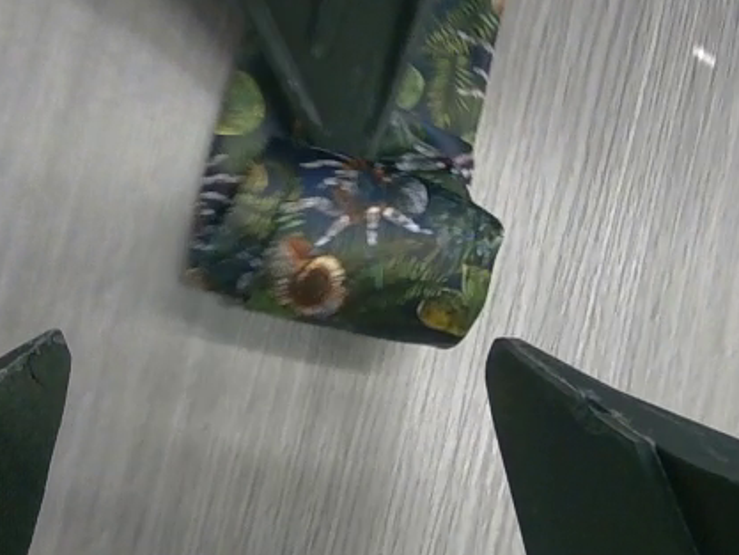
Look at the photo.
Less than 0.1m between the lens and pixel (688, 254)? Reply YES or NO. NO.
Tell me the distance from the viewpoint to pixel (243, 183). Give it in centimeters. 15.5
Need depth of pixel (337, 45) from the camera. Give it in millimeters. 167
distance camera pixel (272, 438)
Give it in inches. 7.6
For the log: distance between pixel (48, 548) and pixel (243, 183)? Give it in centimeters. 11.1
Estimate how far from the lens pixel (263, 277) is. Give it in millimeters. 154
